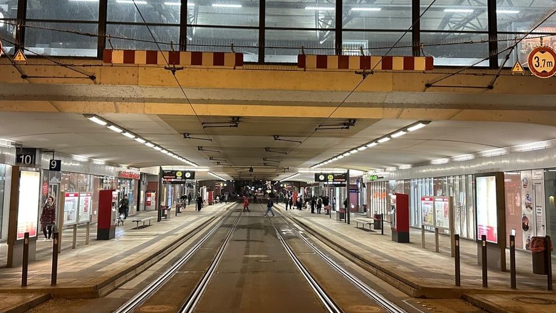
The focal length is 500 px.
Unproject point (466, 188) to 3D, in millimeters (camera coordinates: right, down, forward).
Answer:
(8565, 1460, 23022)

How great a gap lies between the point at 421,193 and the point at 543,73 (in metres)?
19.9

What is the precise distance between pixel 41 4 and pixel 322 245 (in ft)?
45.0

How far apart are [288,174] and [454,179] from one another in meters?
31.3

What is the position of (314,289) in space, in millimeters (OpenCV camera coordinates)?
(771, 2803, 10706)

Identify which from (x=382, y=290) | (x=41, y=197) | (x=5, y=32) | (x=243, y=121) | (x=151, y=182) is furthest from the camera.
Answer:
(x=151, y=182)

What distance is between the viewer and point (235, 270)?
1355 centimetres

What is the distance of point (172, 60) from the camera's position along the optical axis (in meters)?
11.3

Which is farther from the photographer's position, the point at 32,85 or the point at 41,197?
the point at 41,197

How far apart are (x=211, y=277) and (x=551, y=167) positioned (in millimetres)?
11116

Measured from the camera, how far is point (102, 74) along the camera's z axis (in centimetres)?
1211

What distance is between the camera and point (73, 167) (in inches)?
1018

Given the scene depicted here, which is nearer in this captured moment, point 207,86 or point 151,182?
point 207,86

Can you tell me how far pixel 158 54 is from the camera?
37.2 ft

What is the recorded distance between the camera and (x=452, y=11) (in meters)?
13.6

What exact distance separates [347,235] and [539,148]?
956cm

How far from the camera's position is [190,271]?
13283 mm

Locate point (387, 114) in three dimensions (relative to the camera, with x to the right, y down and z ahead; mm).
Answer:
(3044, -1175, 13917)

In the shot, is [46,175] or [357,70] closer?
[357,70]

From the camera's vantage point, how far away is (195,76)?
12129 mm

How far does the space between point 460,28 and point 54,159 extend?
17734 millimetres

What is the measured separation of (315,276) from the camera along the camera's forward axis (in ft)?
41.4

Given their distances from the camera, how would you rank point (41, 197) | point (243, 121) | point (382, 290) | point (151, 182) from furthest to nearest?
point (151, 182) > point (41, 197) > point (243, 121) > point (382, 290)
